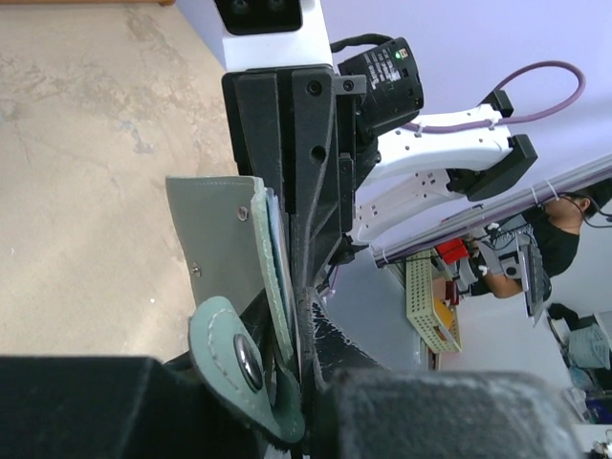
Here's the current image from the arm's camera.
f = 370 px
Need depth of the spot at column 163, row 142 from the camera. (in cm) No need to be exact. I'd say 58 centimeters.
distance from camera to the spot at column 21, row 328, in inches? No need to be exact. Approximately 14 inches.
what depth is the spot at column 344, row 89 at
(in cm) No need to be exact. It's roughly 21 centimeters from the lens.
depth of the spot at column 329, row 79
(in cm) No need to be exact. I'd estimate 18 centimeters.
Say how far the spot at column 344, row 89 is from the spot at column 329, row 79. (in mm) Close to 29 millimeters.
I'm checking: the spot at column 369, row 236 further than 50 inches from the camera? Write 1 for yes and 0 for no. 0
